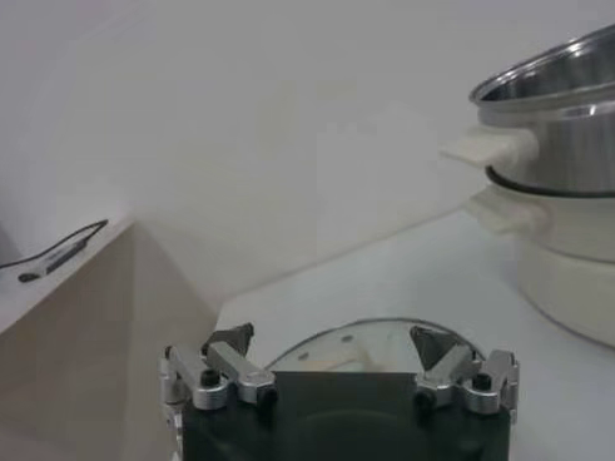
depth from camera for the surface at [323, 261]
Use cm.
roughly 71.9 cm

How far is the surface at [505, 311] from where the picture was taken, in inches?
roughly 16.8 in

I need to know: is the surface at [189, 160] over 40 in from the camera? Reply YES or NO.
NO

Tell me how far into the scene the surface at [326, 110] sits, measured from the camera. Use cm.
roughly 64.0 cm

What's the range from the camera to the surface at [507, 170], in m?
roughly 0.344 m

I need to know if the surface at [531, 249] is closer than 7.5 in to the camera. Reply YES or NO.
NO

